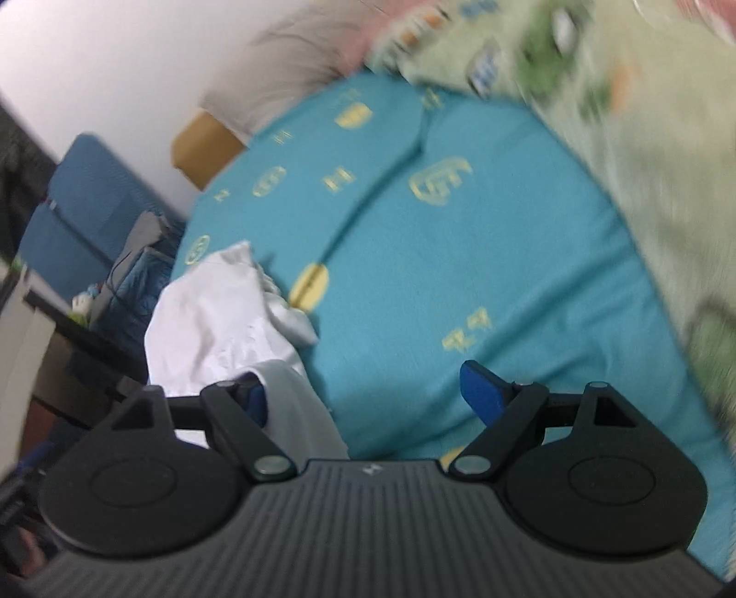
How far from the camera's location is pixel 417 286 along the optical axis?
288mm

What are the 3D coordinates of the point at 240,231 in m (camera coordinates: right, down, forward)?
(-0.225, -0.090, 0.541)

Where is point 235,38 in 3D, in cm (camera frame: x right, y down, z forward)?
(-44.9, -80.0, 83.0)

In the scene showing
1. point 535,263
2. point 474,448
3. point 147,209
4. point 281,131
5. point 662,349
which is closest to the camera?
point 474,448

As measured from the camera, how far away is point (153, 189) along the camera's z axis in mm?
1094

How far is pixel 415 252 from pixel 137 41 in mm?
1216

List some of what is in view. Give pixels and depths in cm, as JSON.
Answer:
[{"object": "white shirt", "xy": [221, 317], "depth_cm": 30.9}]

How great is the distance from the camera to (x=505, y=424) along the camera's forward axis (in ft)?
0.231

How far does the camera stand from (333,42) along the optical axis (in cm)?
75.4

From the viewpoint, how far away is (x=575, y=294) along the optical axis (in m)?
0.211

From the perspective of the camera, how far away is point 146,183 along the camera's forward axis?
1.068 metres

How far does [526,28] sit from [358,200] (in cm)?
29.9

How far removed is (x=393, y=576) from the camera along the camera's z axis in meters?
0.032

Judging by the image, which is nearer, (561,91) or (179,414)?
(179,414)

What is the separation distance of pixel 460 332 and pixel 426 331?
0.028 metres

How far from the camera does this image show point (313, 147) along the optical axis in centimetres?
58.7

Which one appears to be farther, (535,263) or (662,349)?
(535,263)

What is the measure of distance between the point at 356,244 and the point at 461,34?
0.360 m
